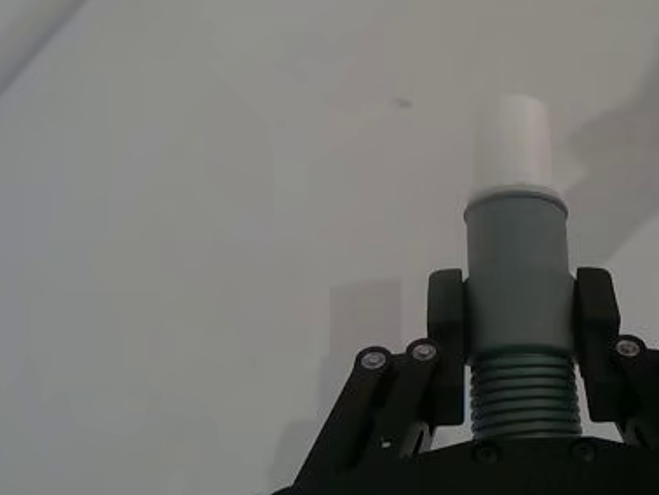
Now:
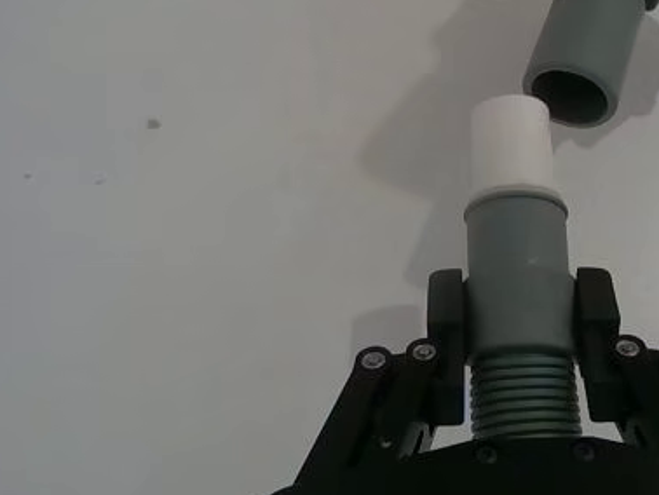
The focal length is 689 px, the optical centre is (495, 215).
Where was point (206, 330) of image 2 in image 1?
hidden
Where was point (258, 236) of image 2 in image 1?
hidden
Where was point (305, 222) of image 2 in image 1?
hidden
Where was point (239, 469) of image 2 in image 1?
hidden
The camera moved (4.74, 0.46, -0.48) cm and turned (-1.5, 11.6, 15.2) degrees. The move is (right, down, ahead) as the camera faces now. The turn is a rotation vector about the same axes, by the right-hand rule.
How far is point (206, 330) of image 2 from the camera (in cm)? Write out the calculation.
Same point in image 1: hidden, so can't triangulate
Estimated depth: about 24.7 cm
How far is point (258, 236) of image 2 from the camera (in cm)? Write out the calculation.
Same point in image 1: hidden, so can't triangulate
Estimated depth: about 26.5 cm
